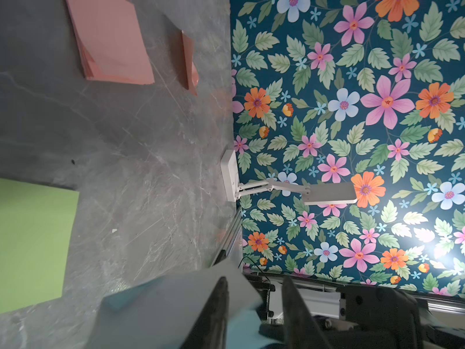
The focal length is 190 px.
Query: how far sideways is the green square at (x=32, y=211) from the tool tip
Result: 15.5 centimetres to the left, more or less.
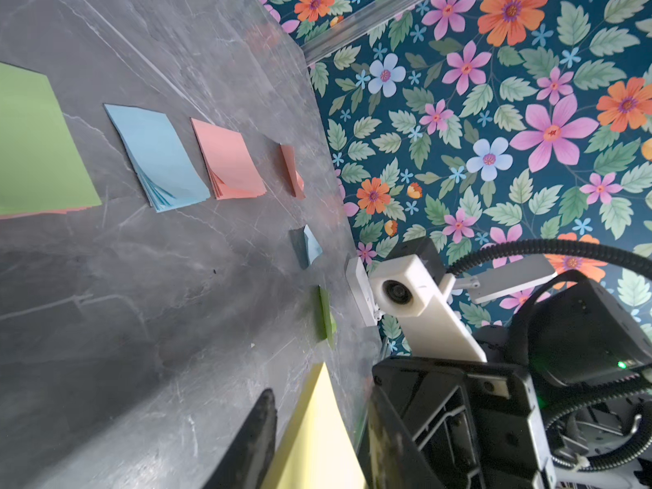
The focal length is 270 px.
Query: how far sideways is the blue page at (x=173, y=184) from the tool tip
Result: 11.9 centimetres to the left, more or less.
